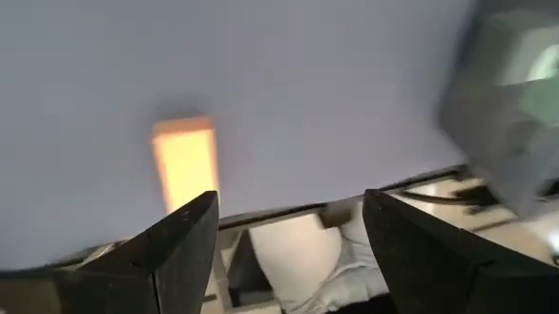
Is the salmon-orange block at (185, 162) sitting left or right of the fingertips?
left

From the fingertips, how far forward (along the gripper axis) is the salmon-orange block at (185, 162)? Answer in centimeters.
6.4 cm

